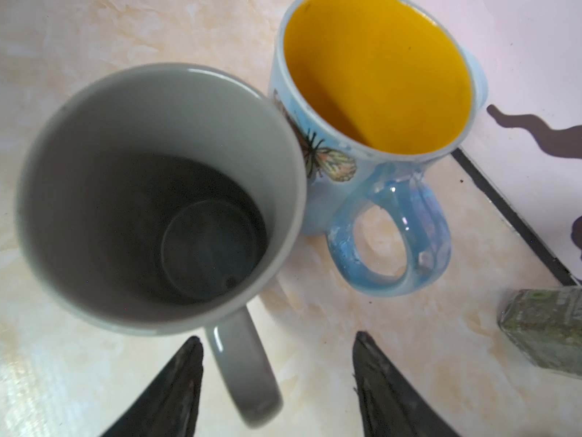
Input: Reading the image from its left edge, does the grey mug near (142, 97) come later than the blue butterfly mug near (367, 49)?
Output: no
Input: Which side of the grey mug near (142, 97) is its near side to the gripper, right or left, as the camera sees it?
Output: right
